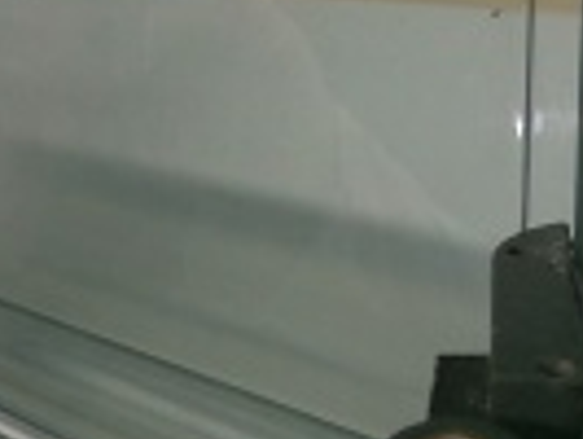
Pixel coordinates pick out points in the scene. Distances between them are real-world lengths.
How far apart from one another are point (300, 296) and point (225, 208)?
2.0 centimetres

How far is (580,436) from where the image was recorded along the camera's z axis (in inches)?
2.90

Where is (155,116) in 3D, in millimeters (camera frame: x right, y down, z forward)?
(-22, -18, 178)

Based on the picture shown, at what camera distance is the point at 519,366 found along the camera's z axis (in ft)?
0.25

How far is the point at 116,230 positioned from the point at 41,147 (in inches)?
0.81

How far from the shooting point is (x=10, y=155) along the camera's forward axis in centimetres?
19.7

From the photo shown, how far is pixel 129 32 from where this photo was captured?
0.579 feet

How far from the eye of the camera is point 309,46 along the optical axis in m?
0.15

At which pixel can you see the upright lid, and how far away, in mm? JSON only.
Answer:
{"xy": [208, 98], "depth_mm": 171}

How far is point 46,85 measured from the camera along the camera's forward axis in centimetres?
18.8

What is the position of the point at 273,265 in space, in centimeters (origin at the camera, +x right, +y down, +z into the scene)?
(-0.2, 0.8, 17.4)

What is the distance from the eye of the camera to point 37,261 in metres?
0.20

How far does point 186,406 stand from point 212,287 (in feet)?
0.07

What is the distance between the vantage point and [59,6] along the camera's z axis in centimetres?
18.2
